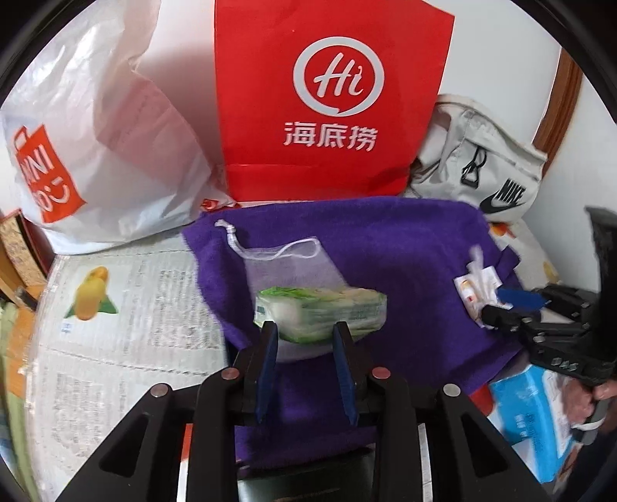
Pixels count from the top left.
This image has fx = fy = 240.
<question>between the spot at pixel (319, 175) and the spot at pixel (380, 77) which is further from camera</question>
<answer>spot at pixel (319, 175)</answer>
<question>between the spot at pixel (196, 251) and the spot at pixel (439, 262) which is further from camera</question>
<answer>spot at pixel (439, 262)</answer>
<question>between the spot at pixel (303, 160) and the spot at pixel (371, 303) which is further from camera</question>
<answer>spot at pixel (303, 160)</answer>
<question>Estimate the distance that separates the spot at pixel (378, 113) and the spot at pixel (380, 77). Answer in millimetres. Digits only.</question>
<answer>41</answer>
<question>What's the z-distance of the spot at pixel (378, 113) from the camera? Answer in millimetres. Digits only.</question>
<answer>195</answer>
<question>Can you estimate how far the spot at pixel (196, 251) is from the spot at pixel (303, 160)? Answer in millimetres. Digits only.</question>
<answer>146</answer>
